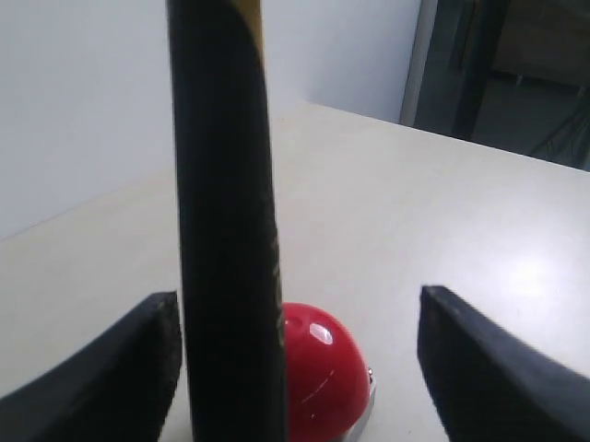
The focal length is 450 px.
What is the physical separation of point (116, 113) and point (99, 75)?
4.6 cm

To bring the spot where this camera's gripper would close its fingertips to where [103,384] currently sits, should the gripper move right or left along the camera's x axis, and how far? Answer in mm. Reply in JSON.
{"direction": "left", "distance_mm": 33}

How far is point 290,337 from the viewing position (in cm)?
24.7

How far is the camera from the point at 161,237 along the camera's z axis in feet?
1.440

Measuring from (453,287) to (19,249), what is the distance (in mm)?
388

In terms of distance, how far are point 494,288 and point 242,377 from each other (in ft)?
1.219

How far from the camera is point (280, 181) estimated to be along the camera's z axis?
55.2 cm

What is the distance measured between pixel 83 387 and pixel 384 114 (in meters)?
1.160

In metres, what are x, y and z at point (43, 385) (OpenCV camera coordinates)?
(-0.040, 0.030, 0.073)

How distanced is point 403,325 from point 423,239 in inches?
5.07

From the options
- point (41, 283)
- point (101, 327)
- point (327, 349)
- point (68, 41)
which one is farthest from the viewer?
point (68, 41)

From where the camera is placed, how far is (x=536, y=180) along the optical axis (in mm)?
599

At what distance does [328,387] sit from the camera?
238 millimetres

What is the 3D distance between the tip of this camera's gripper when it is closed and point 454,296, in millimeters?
39

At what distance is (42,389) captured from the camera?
0.236 ft

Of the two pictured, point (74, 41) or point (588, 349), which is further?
point (74, 41)

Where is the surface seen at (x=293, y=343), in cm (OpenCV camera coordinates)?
(0.0, 7.7, 24.4)

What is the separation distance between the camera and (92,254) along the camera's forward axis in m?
0.411

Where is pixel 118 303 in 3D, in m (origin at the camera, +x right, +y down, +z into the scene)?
(-0.138, 0.081, 0.360)

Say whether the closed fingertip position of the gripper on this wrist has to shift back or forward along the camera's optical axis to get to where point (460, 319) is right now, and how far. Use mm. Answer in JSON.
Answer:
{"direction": "back", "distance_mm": 24}

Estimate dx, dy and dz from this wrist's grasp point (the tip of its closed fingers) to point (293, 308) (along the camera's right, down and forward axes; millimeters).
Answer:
(-2, 31, 147)

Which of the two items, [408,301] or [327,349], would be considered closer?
[327,349]

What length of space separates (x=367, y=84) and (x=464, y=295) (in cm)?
72.1

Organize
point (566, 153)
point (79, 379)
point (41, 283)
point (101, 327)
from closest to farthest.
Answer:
point (79, 379)
point (101, 327)
point (41, 283)
point (566, 153)

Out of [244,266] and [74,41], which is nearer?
[244,266]

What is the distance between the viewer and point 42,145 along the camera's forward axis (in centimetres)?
43.8

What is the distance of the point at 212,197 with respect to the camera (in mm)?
81
